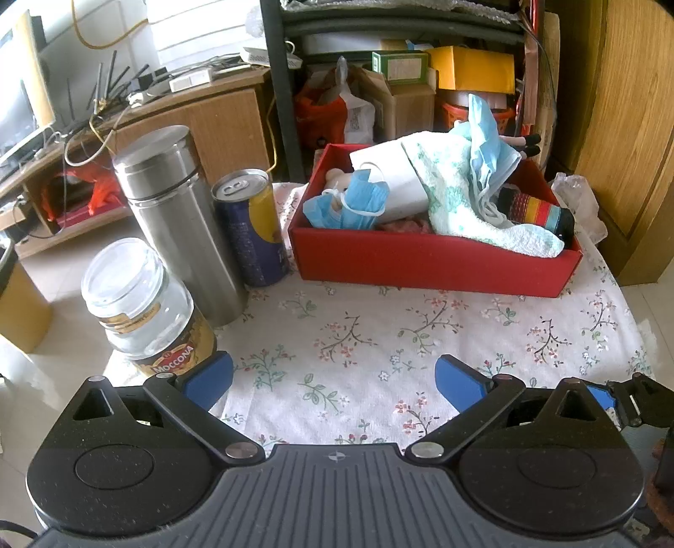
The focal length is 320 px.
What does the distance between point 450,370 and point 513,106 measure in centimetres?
85.4

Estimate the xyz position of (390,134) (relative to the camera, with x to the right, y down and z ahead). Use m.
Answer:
(0.136, -0.374, 0.718)

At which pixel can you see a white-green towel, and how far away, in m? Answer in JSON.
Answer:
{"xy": [455, 197], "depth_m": 0.244}

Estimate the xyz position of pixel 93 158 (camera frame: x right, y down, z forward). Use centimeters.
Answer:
(-59.1, -30.5, 54.9)

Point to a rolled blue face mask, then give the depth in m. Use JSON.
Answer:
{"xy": [358, 202], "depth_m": 0.249}

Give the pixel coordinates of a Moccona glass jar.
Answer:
[143, 312]

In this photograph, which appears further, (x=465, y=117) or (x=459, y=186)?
(x=465, y=117)

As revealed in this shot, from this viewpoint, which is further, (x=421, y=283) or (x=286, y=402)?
(x=421, y=283)

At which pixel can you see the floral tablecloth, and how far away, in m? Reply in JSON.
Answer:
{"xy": [358, 337], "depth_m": 0.277}

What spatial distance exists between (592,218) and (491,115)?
0.448 metres

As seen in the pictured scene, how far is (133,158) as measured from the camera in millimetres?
162

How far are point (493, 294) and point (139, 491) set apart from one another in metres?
0.319

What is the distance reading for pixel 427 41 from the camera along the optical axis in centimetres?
66.8

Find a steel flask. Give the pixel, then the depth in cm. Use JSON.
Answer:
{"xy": [177, 219], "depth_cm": 20.0}

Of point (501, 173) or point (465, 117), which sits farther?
point (465, 117)

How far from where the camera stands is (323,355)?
267 millimetres

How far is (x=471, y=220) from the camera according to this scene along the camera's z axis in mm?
229

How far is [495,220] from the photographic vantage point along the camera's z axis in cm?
26.0

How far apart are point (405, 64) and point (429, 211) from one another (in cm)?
56.8

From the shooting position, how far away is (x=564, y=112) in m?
0.641

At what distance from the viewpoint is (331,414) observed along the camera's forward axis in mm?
232

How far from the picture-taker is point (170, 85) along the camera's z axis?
574mm

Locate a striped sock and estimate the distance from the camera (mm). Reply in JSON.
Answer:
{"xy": [535, 210], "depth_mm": 248}
